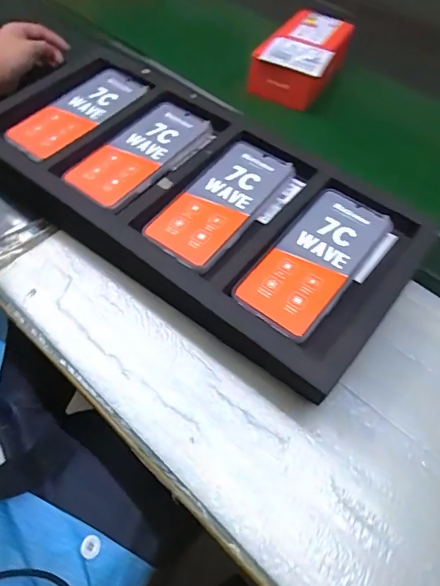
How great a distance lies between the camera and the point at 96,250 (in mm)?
480

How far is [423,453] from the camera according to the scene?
1.236ft

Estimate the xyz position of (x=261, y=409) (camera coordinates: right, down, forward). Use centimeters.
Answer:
(3.7, 10.3, 39.6)

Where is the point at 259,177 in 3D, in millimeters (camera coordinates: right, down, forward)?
(41, -120, 467)

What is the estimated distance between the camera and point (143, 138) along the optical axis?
1.658 feet

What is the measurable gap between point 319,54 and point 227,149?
0.257 m

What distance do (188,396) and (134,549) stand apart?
0.184 m

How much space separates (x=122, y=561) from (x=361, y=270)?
369mm

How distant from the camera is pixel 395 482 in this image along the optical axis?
364 mm

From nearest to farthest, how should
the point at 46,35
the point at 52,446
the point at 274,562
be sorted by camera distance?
1. the point at 274,562
2. the point at 52,446
3. the point at 46,35

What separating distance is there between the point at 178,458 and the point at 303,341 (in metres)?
0.142

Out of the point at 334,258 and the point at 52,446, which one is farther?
the point at 52,446

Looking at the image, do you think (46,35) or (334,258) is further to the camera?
(46,35)

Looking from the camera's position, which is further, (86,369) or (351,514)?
(86,369)

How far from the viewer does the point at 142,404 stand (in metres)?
0.398

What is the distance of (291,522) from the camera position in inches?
13.80

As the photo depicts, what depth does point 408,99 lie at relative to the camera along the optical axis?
85.8 cm

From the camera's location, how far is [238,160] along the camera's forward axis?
0.480 m

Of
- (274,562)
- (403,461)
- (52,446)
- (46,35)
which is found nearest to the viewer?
(274,562)

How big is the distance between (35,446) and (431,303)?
0.425 meters

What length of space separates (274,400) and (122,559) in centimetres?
22.8

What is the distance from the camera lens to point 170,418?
39.2 centimetres

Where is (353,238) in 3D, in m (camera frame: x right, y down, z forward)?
(0.127, -0.051, 0.426)
